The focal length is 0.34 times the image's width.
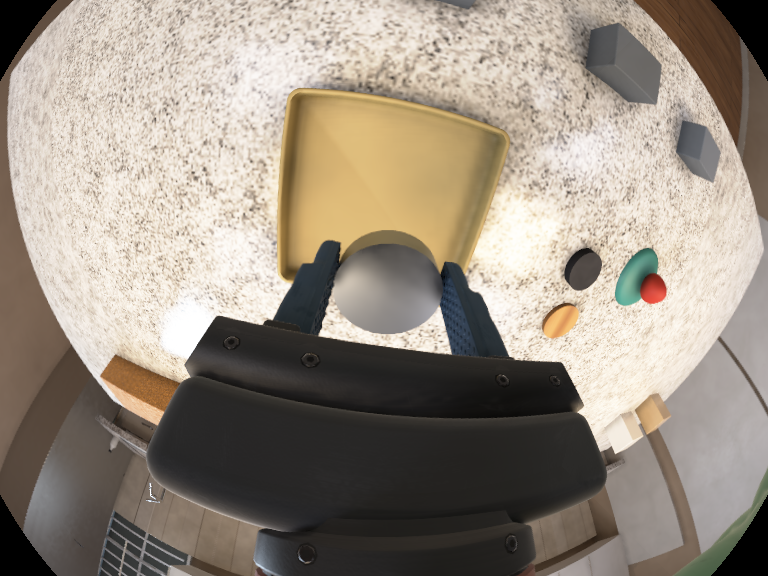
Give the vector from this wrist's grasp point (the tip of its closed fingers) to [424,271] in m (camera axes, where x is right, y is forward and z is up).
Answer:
(0.017, -0.018, -0.004)

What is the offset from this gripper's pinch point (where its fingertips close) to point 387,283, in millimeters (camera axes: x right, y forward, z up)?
(-2, -14, -11)

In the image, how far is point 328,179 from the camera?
238 millimetres

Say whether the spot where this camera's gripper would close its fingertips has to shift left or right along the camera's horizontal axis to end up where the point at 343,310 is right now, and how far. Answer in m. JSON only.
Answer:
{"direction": "left", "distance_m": 0.027}

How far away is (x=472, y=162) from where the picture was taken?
0.226 meters

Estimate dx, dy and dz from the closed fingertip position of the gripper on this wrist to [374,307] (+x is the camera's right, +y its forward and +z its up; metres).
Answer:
(-0.009, -0.005, -0.024)

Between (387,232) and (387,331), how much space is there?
5.9cm

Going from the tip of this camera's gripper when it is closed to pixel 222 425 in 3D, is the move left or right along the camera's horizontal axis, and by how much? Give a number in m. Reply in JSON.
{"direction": "left", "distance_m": 0.035}

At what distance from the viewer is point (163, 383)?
0.451 meters

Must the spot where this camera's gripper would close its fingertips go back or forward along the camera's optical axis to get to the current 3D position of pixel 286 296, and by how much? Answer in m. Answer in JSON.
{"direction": "back", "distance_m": 0.057}

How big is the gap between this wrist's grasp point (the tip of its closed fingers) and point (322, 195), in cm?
14.0

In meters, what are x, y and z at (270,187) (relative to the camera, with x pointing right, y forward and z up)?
(-0.119, 0.244, 0.105)

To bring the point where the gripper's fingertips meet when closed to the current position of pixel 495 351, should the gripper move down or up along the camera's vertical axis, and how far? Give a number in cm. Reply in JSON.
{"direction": "down", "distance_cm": 3.7}

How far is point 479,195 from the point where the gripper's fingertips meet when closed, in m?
0.152

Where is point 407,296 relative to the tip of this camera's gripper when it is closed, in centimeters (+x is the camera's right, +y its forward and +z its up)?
(0.9, -1.0, -1.8)

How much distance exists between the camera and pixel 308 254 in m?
0.284

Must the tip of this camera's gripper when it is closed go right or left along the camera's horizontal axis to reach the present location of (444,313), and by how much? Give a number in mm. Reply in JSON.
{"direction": "right", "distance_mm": 28}

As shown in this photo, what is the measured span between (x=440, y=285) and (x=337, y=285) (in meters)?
0.055

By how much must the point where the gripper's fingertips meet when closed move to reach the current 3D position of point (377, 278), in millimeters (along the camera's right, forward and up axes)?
(-7, -16, -8)

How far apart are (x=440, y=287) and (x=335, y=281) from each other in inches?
2.21
